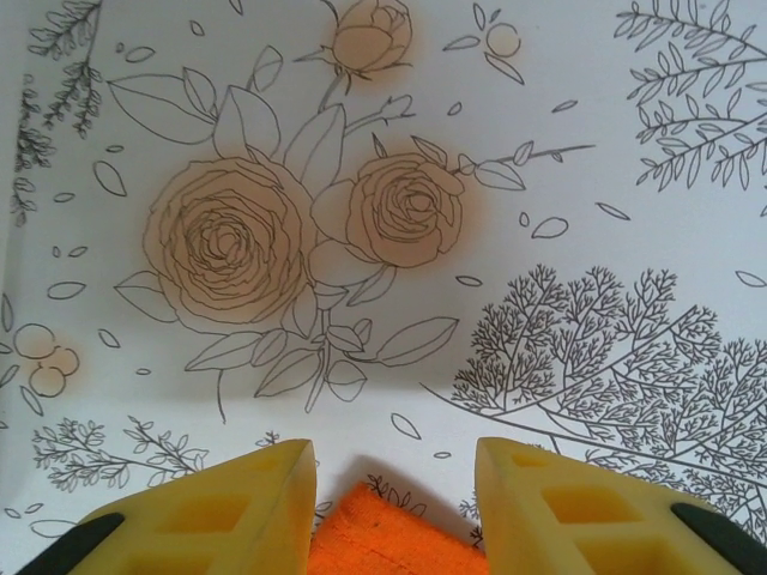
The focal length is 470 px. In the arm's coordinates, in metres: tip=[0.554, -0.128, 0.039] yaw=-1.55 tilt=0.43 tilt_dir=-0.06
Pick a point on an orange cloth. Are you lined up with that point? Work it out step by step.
Orange cloth: at (368, 538)
Where the gripper would land: (393, 431)
Error right in the image ≈ -0.007 m
Error up in the image ≈ -0.025 m
Image right, in the arm's axes = (cos(yaw), sin(yaw)) = (cos(-1.55), sin(-1.55)) = (0.021, -1.000)
Image up, in the arm's axes = (-sin(yaw), cos(yaw)) = (1.000, 0.021)
Move = error right · image right + error up · image up = -0.007 · (0.021, -1.000) + (-0.025) · (1.000, 0.021) = (-0.025, 0.006) m
Goal = tip + move = (0.554, -0.128) + (-0.025, 0.006) = (0.529, -0.122) m
Length of the move = √((-0.025)² + 0.006²) = 0.026 m
Lined up (within 0.02 m)? 0.026 ≥ 0.02, so no
